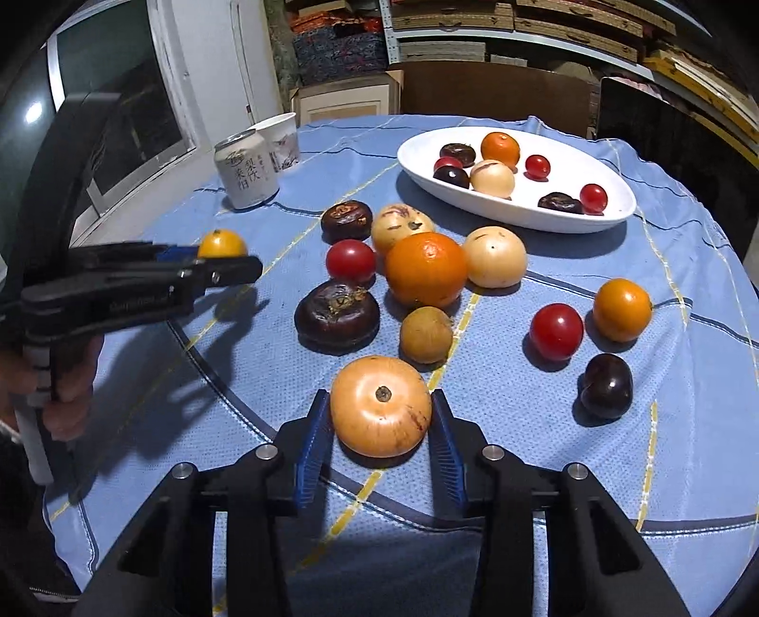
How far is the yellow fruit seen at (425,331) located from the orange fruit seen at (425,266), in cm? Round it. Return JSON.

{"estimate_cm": 3}

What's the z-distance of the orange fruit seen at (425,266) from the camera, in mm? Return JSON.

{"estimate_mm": 143}

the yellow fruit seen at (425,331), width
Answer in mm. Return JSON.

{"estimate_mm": 25}

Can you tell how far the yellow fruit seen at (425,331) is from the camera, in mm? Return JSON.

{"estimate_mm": 136}

